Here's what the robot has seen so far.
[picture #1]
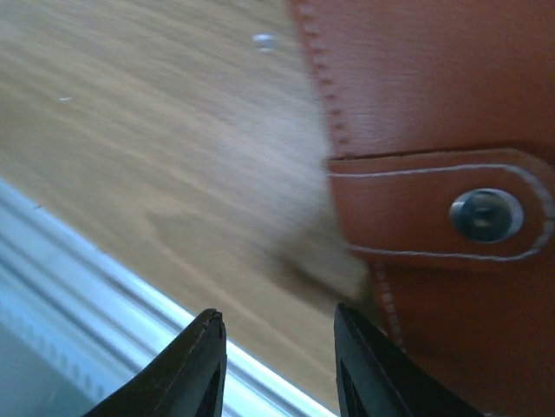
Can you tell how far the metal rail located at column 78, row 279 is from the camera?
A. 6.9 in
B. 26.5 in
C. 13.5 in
A. 6.9 in
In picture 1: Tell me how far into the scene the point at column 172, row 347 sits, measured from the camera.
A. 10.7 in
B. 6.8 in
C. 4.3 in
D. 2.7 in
D. 2.7 in
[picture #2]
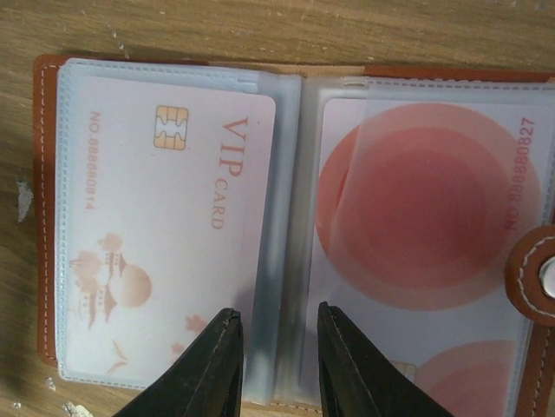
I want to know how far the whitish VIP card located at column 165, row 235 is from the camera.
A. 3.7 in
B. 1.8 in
A. 3.7 in
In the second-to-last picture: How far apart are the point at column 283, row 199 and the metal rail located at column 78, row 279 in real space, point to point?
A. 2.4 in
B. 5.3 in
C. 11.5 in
B. 5.3 in
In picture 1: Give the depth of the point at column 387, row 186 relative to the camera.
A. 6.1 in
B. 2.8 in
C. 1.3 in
B. 2.8 in
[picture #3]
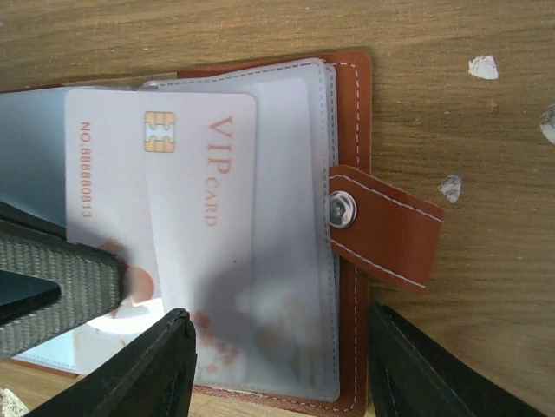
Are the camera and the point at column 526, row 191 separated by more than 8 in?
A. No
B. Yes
A. No
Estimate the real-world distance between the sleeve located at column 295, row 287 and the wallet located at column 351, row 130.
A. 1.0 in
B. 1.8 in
B. 1.8 in
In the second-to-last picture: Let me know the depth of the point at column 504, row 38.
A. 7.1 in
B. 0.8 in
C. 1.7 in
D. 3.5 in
D. 3.5 in
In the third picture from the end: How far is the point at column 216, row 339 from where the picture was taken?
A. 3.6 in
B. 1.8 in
A. 3.6 in
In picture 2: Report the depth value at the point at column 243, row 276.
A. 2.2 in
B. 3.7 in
B. 3.7 in
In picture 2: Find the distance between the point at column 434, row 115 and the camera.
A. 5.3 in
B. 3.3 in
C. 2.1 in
B. 3.3 in
